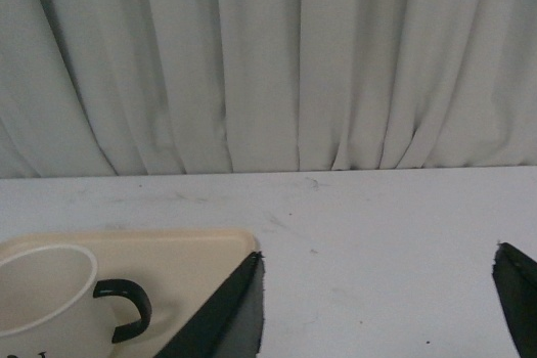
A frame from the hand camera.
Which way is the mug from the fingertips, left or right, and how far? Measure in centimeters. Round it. 20 centimeters left
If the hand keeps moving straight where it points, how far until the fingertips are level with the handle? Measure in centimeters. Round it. ~15 centimeters
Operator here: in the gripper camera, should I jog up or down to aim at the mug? Down
